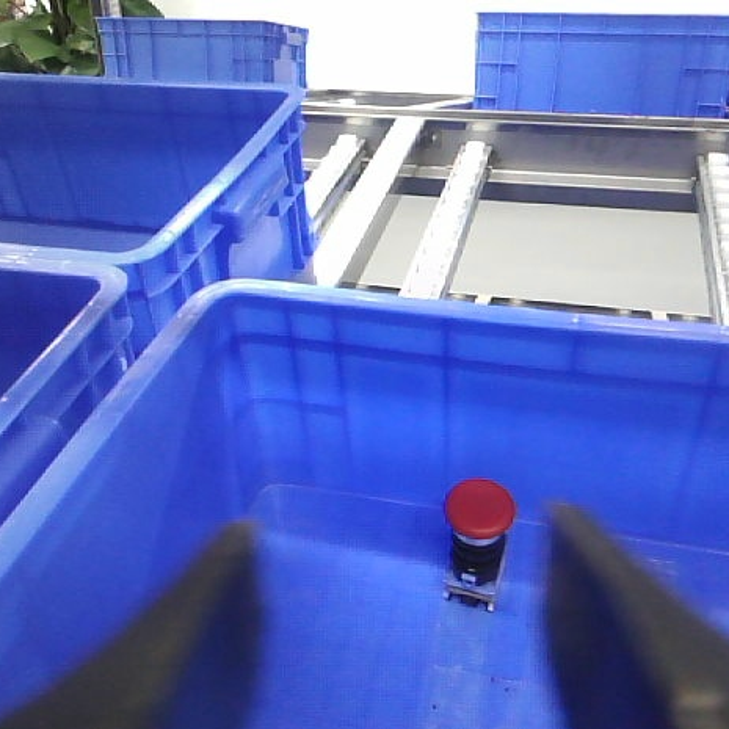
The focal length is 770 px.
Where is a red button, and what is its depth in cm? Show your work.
Location: (478, 502)
Edge pixels: (446, 508), (515, 508)
Apparent span = 515 - 446 = 69 px
Physical span ~ 3.8 cm
Depth = focal length * physical span / apparent span = 770 * 3.8 / 69 = 42.4 cm
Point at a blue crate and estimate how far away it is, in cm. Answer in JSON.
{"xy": [541, 61], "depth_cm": 136.7}
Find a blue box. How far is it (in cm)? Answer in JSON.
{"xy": [141, 47], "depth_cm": 164.5}
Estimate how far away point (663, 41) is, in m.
1.302
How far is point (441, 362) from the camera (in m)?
0.436
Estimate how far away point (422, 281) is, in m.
0.750
